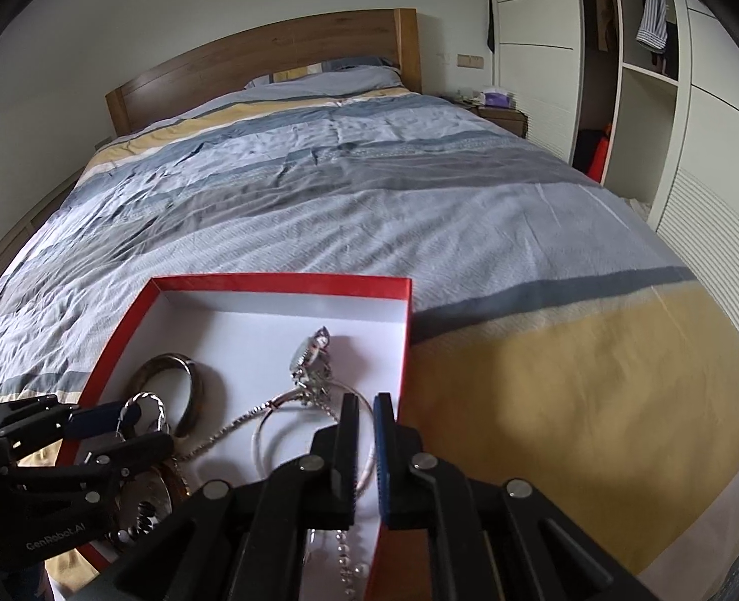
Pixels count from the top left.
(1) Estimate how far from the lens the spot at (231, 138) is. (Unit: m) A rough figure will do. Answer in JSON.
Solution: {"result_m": 0.78}
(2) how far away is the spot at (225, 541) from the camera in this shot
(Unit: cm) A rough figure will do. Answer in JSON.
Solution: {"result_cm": 5}
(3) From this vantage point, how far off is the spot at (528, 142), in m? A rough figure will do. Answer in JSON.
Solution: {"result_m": 0.50}
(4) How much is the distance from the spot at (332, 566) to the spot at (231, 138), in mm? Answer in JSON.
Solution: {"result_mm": 1000}
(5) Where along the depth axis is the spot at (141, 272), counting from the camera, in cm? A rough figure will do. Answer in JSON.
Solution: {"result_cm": 29}
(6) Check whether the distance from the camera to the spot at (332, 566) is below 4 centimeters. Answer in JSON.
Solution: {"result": false}
